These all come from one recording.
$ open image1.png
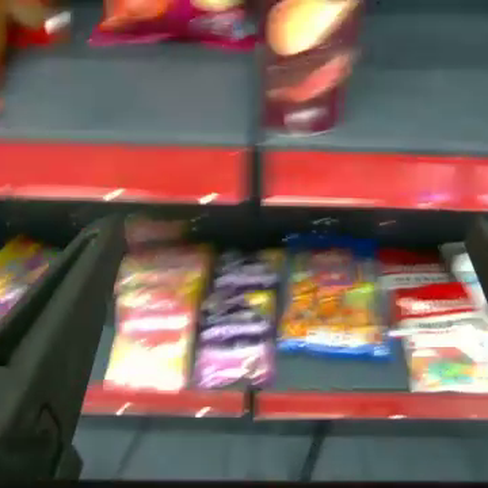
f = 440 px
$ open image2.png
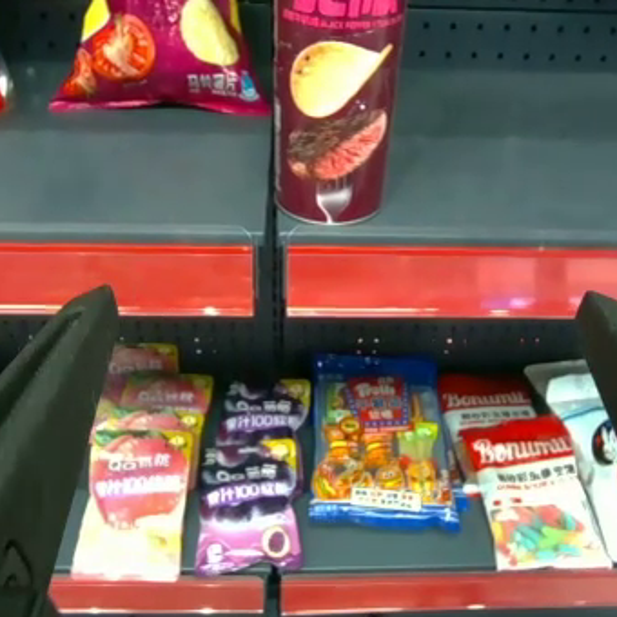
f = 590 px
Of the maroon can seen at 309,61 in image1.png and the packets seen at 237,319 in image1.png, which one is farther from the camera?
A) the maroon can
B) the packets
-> B) the packets
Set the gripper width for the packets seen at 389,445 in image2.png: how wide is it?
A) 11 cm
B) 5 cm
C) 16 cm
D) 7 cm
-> C) 16 cm
